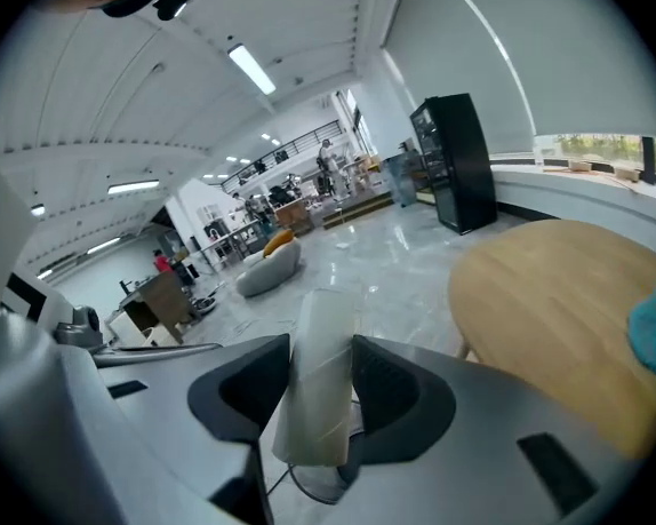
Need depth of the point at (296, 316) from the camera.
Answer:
Its depth is about 117.9cm.
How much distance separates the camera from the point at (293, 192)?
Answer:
Estimated at 472.7cm.
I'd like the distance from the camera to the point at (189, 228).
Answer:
I'd say 421.1cm.
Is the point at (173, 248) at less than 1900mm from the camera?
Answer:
No.
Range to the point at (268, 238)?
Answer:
Maybe 416.2cm.
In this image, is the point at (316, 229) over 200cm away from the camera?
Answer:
Yes.
